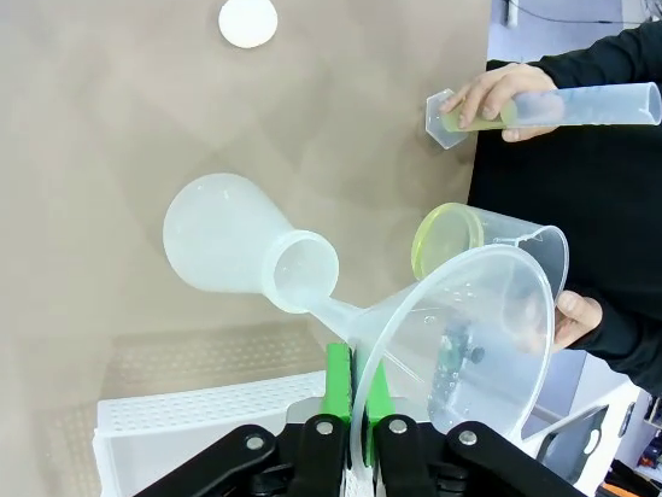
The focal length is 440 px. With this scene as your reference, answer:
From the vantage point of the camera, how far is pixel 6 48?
0.257 metres

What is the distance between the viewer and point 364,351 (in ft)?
0.422

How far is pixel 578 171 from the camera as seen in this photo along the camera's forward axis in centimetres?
46.2

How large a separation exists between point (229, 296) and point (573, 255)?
1.302 feet

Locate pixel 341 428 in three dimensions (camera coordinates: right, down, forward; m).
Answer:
(0.003, 0.044, 0.101)

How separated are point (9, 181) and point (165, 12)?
0.194 m

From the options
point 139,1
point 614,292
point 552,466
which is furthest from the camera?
point 552,466

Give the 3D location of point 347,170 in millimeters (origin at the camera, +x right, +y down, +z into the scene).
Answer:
(18, -82, 452)

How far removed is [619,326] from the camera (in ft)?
1.346

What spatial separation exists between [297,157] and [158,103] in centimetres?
14.4

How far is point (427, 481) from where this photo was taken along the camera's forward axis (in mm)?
79

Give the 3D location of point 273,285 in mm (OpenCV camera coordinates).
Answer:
(-33, 21, 244)

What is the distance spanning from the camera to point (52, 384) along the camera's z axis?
0.321m

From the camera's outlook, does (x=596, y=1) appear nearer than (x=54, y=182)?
No

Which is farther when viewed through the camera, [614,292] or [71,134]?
[614,292]

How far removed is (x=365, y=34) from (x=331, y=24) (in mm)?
45

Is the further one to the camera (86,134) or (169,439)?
(169,439)

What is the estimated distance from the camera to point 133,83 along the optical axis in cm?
32.3

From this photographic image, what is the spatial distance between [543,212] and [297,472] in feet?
1.641

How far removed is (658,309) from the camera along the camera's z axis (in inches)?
15.92

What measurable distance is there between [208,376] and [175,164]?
0.205 m

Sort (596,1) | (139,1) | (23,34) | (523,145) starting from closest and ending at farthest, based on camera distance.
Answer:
(23,34) < (139,1) < (523,145) < (596,1)

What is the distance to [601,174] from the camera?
1.445 ft
